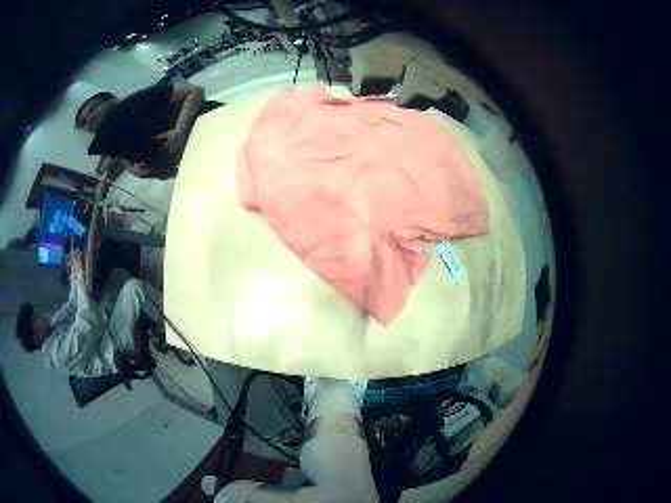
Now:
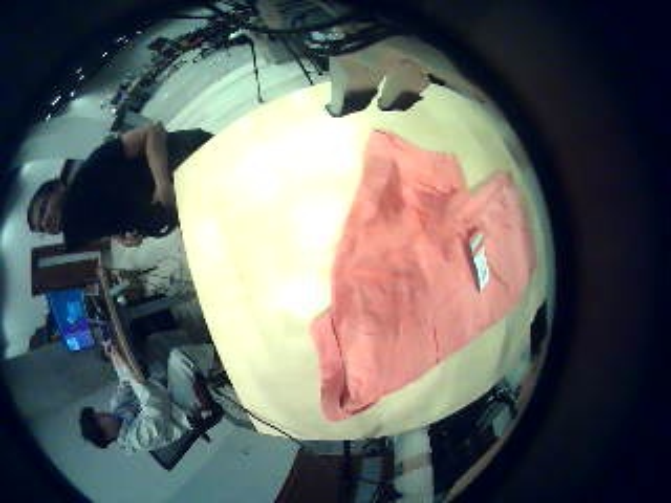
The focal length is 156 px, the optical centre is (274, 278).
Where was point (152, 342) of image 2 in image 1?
[114, 275]
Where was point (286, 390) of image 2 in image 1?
[205, 270]
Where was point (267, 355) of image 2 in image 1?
[203, 230]
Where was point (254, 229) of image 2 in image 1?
[231, 146]
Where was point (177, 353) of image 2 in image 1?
[133, 283]
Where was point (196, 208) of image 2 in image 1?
[202, 136]
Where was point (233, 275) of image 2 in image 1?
[206, 171]
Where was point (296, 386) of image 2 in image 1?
[215, 264]
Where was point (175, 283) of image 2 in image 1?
[154, 235]
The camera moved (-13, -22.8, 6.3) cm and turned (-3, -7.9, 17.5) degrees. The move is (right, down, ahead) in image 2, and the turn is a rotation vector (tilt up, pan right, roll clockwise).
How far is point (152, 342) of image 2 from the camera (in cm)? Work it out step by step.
Same point in image 1: (114, 275)
Lens distortion: too large to triangulate
Depth by eye ≈ 93.4 cm
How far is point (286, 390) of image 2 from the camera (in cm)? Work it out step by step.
Same point in image 1: (205, 270)
Lens distortion: too large to triangulate
Depth by eye ≈ 27.9 cm
